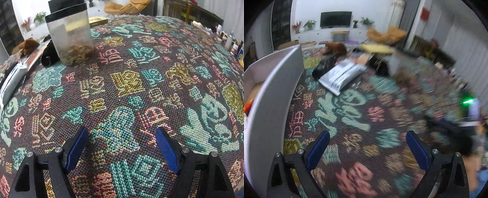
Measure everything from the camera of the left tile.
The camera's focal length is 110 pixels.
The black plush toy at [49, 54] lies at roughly 18.3cm from the camera.
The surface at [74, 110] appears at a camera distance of 13.4cm.
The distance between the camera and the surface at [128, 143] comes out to 10.9cm.
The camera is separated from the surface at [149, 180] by 8.4cm.
